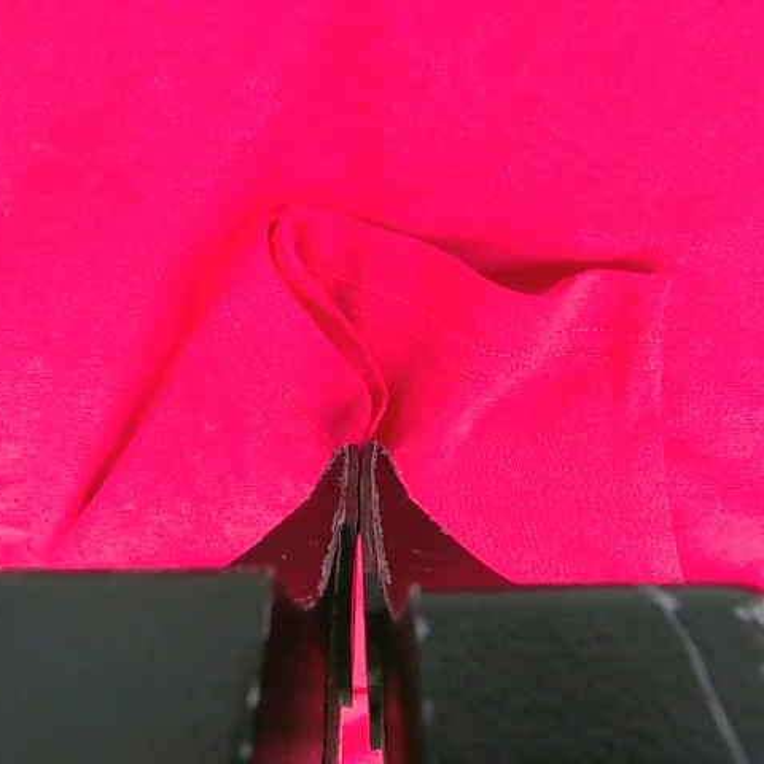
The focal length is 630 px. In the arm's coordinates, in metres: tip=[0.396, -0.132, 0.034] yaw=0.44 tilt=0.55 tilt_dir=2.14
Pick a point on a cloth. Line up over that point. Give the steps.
Cloth: at (179, 247)
Spot straight below the gripper: (365, 436)
Gap right in the image ≈ -0.045 m
Gap up in the image ≈ 0.049 m
Image right, in the arm's axes = (cos(yaw), sin(yaw)) = (cos(0.44), sin(0.44)) = (0.905, 0.426)
Image up, in the arm's axes = (-sin(yaw), cos(yaw)) = (-0.426, 0.905)
Move = gap right × image right + gap up × image up = -0.045 × (0.905, 0.426) + 0.049 × (-0.426, 0.905) = (-0.062, 0.025) m
Goal = tip + move = (0.396, -0.132) + (-0.062, 0.025) = (0.334, -0.107) m
Distance to move = √((-0.062)² + 0.025²) = 0.067 m
Lined up before the move (within 0.02 m)? 0.067 ≥ 0.02, so no
